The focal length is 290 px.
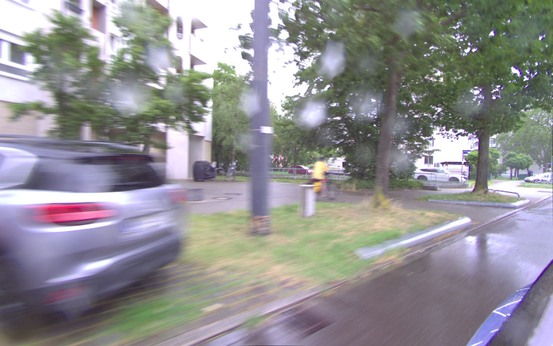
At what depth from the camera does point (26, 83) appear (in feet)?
35.1

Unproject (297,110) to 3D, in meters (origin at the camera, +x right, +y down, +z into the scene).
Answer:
(1.52, -3.43, 17.29)

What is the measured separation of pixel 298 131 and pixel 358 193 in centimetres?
542

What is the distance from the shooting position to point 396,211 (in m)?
7.46

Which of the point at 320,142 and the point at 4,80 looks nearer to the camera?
the point at 4,80

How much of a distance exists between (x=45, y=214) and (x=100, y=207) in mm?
374

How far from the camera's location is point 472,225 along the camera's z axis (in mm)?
8080

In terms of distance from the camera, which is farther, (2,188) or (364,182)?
(364,182)

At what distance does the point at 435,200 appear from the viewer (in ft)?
43.5

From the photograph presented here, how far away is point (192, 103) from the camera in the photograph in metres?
9.90

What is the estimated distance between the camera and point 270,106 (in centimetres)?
538

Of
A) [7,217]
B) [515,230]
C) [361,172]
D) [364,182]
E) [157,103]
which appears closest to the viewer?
[7,217]

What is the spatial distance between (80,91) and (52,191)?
30.1 feet

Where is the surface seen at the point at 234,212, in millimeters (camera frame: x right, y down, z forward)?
(-982, 1060, 7275)

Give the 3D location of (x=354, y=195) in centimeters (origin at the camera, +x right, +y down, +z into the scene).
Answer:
(377, 117, 1318)

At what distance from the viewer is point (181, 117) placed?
9.67m

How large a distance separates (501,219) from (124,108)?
41.6ft

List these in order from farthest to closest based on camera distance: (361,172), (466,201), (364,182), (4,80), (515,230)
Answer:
(361,172), (364,182), (466,201), (4,80), (515,230)

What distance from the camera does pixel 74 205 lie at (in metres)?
2.35

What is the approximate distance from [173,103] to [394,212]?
7.67 m

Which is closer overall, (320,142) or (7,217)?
(7,217)

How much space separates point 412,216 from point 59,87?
40.1ft

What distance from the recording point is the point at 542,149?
7340 centimetres
